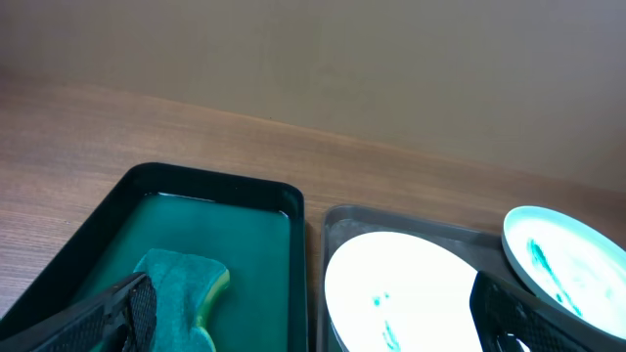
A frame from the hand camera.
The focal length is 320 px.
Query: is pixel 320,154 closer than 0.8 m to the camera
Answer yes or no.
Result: Yes.
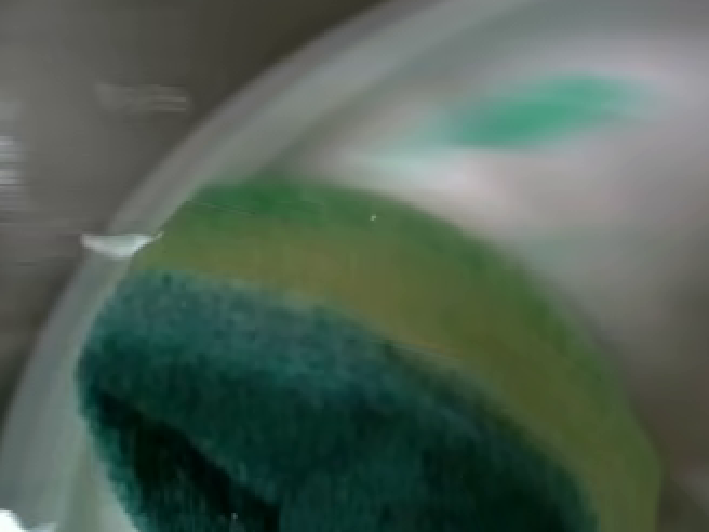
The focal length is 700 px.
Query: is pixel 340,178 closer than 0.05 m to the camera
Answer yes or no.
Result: No.
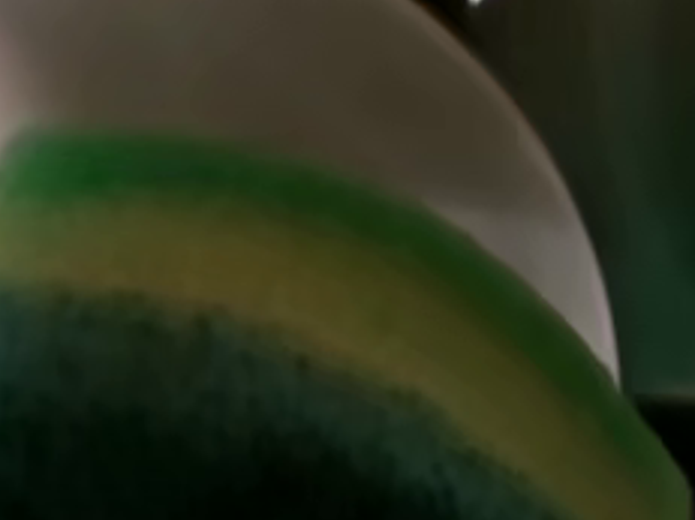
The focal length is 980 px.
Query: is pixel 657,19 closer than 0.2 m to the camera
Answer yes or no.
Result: Yes.
